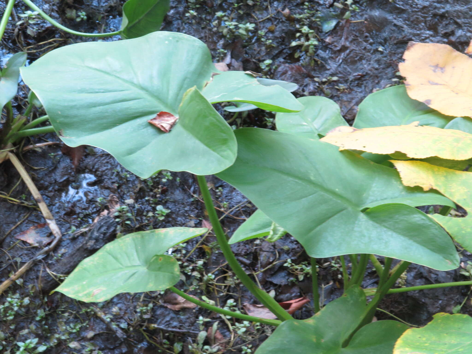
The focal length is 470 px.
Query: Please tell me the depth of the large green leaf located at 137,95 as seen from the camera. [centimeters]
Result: 49.5 cm
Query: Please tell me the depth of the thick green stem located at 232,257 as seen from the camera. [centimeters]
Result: 54.0 cm
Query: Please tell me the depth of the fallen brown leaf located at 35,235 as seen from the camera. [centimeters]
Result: 76.4 cm
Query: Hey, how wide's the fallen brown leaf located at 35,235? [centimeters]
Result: 3.3 cm
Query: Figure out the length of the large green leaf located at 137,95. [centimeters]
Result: 27.8 cm
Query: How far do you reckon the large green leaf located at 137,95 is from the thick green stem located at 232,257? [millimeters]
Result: 207 mm
